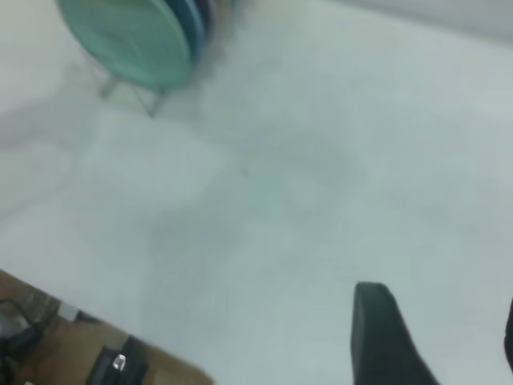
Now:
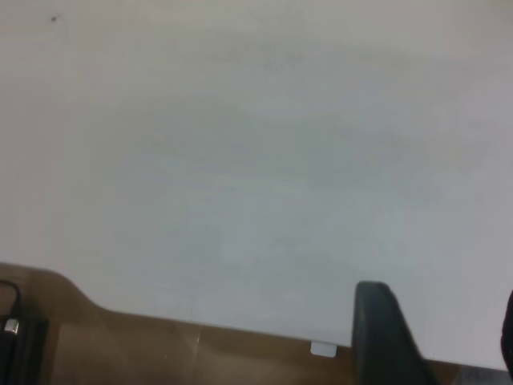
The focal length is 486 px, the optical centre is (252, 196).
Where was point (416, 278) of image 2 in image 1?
out of view
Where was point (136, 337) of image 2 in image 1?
out of view
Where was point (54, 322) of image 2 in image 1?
[154, 369]
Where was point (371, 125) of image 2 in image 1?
[484, 322]
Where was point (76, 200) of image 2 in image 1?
[228, 321]
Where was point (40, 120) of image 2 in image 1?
[216, 249]
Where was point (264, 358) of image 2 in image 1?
out of view
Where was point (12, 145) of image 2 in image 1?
[192, 264]
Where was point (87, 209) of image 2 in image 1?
[235, 330]
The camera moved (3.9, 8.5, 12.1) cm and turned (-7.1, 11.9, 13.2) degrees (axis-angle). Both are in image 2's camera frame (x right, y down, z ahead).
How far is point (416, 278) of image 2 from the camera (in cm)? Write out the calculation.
In image 1: out of view, so can't triangulate
Depth ≈ 40.9 cm
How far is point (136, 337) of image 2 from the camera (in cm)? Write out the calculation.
In image 1: out of view, so can't triangulate
Depth ≈ 127.3 cm
